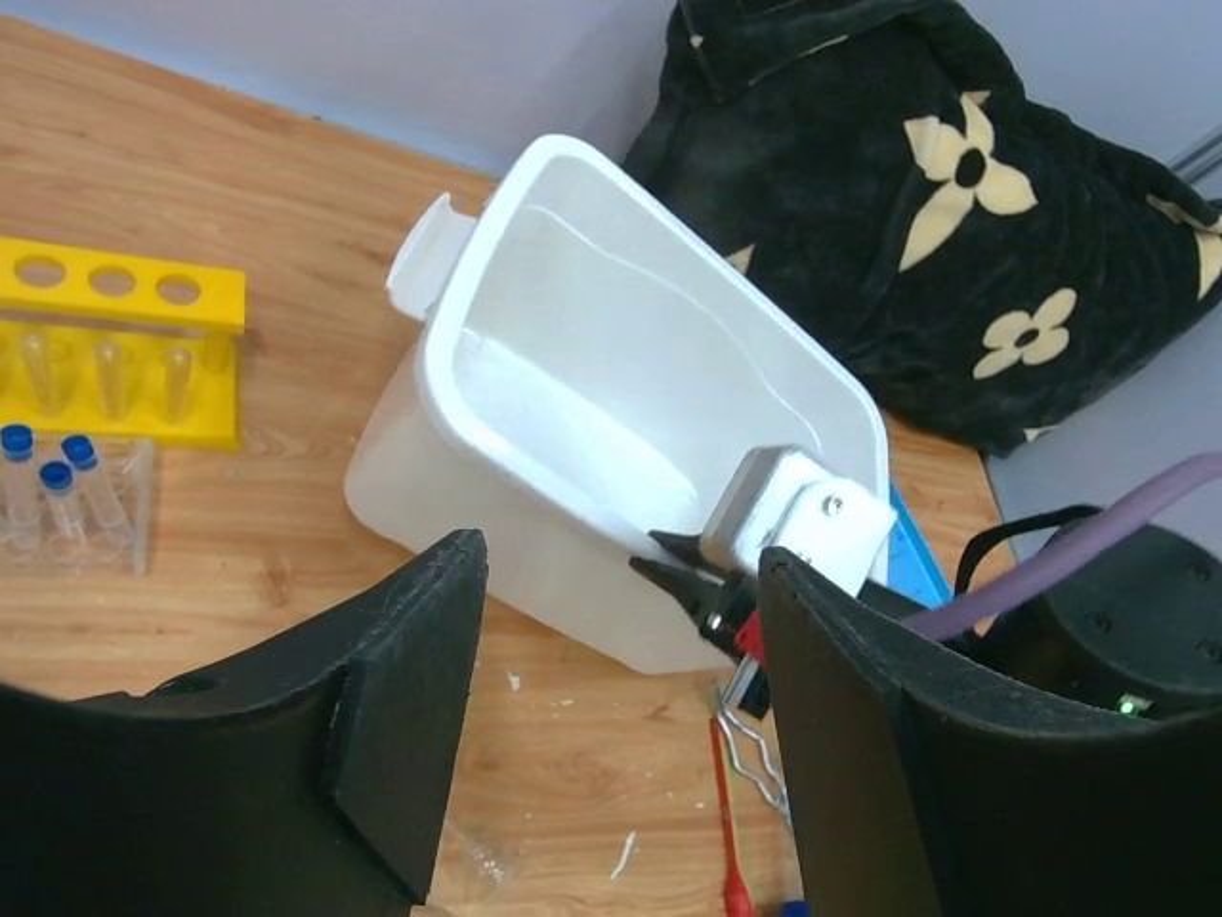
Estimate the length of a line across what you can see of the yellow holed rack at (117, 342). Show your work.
Actual span ≈ 10.9 cm
Edges: (109, 434), (128, 256)
Apparent span = √((128 - 109)² + (434 - 256)²) = 179 px
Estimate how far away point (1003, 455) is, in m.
0.923
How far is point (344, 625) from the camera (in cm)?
9.7
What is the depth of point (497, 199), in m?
0.386
